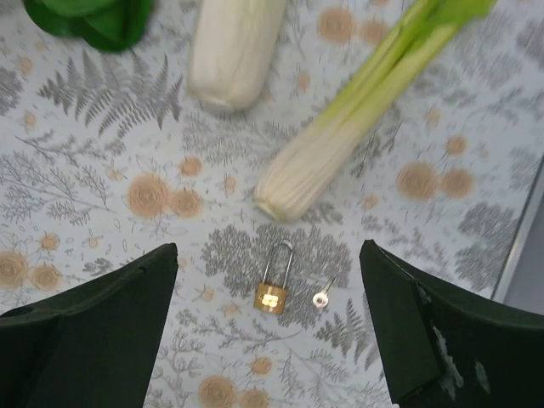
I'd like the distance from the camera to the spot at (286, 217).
Approx. 30.3 cm.
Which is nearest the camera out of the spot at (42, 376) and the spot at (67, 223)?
The spot at (42, 376).
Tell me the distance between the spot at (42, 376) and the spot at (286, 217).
Approx. 24.8 cm.
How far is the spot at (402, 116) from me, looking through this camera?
Approx. 34.1 cm.
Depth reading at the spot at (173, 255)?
Approx. 14.4 cm.
